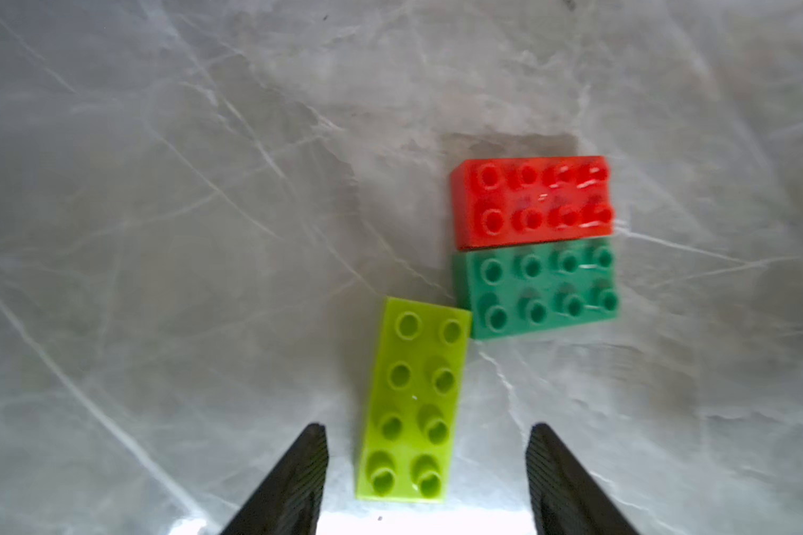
Question: Give the lateral move that would center the gripper on the lime brick at (413, 398). Answer in centimeters.
Answer: 0.5 left

Question: Want to know: the dark green brick at (537, 289) or the red brick at (531, 200), nearer the gripper tips?
Answer: dark green brick

Question: Approach-axis distance from fingertips to the lime brick at (413, 398), please. Answer in centimeters.
Answer: 2.8

